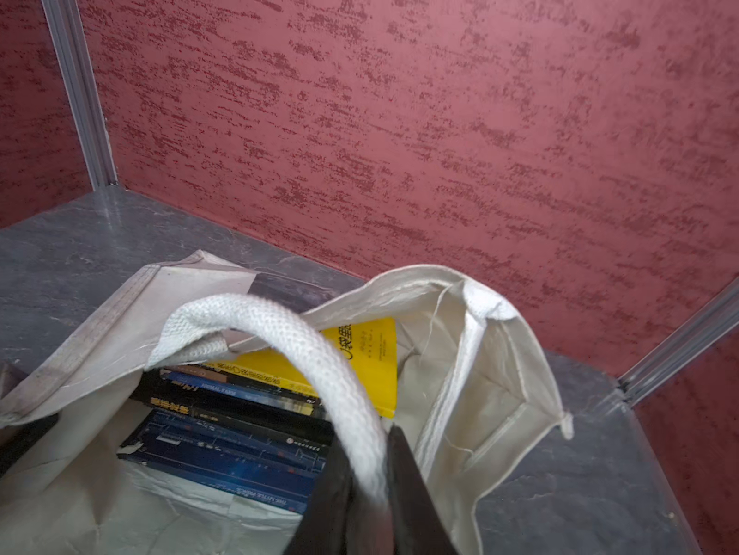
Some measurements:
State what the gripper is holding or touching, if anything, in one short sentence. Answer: The gripper appears to be at the white woven handle of the bag, though it's hard to tell whether it is gripping it.
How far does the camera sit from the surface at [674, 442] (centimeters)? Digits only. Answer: 55.5
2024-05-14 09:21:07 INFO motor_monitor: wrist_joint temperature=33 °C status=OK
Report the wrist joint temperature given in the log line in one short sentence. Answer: The wrist joint temperature is 33 °C.
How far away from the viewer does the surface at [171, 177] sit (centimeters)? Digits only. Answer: 66.2
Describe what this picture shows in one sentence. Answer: An open white bag with a stack of books or similar flat items inside sits on a grey marbled surface in front of mottled red panels.
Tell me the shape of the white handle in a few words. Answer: A curved arch
